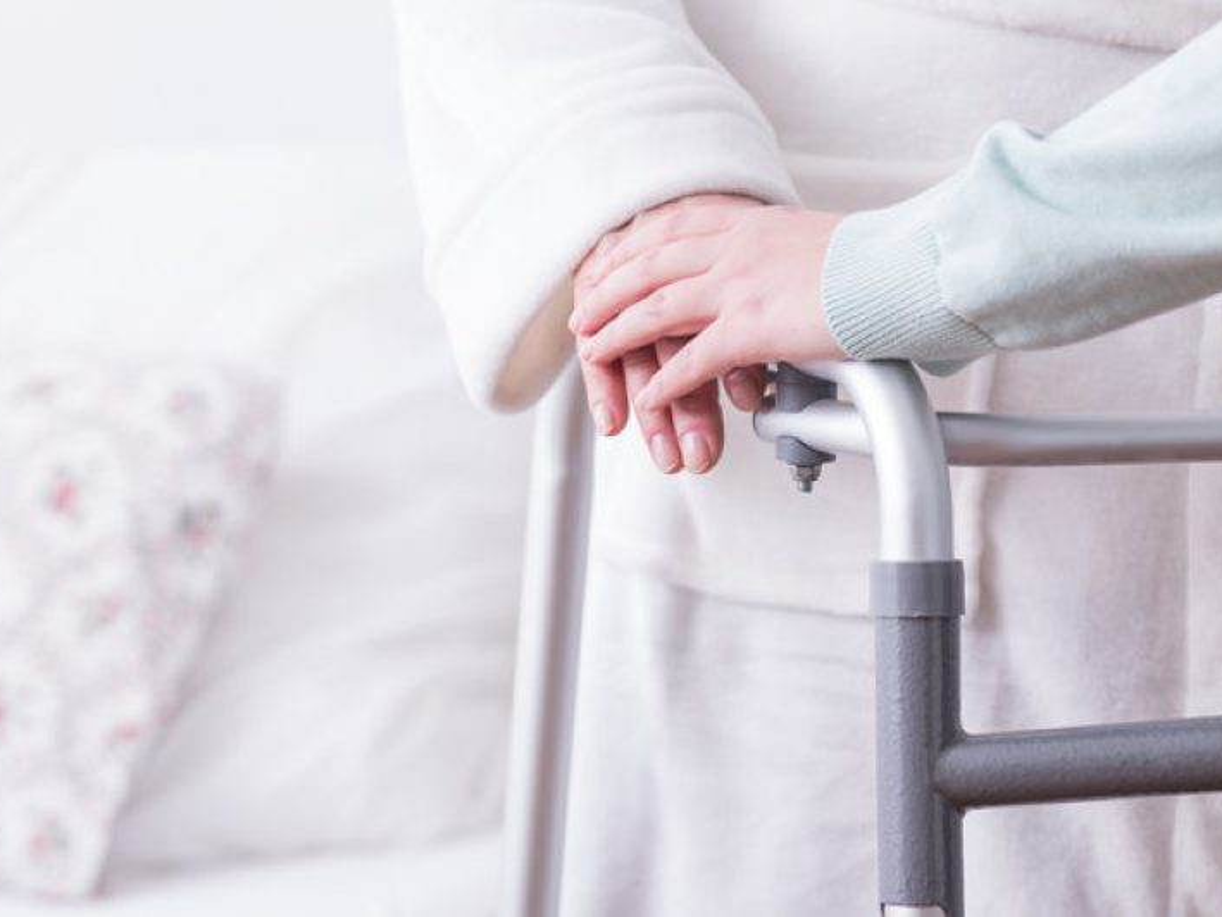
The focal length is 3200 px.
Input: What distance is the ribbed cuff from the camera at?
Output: 1.11 meters
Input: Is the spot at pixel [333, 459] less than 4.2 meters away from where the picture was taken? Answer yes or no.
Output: yes
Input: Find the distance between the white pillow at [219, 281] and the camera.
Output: 2.11 meters
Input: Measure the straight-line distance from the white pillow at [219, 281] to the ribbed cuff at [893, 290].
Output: 1.04 meters
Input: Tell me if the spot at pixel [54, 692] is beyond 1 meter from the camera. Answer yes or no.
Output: yes
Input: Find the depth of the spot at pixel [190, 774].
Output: 1.88 meters
